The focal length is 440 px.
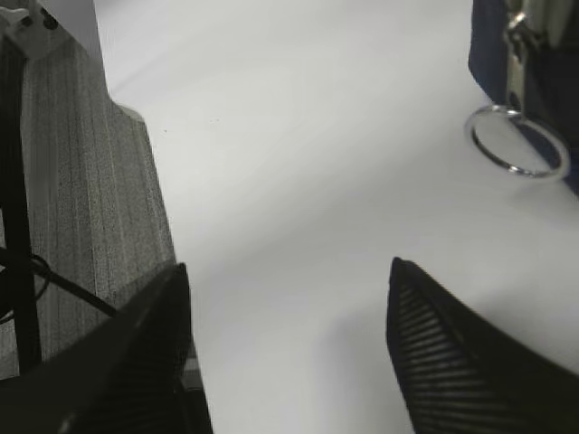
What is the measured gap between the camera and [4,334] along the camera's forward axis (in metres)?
1.050

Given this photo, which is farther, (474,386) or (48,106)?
(48,106)

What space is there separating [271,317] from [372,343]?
4.7 cm

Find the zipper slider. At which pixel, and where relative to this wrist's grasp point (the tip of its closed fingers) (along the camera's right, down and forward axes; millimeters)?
(517, 41), offset (59, -66, -7)

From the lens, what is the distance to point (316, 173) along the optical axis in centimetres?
23.1

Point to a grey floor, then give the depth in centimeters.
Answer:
(81, 217), 146.6 centimeters

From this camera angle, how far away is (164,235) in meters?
1.270

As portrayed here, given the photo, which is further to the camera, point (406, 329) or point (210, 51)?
point (210, 51)

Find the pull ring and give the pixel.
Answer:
(517, 141)

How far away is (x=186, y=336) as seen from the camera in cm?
11.5

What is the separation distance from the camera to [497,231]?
180 mm

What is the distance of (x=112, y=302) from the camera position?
4.019 ft

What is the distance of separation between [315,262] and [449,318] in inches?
4.68

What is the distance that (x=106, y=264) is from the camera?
4.295ft

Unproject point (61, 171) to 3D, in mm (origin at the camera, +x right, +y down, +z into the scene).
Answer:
(-852, -108, 1654)

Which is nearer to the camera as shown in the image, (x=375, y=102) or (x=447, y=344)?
(x=447, y=344)

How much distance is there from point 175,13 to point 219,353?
0.292 m

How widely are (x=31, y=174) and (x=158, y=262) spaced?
862mm

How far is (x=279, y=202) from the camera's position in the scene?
23.0 cm

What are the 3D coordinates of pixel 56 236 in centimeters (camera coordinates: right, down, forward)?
(-77.3, 11.8, 147.1)
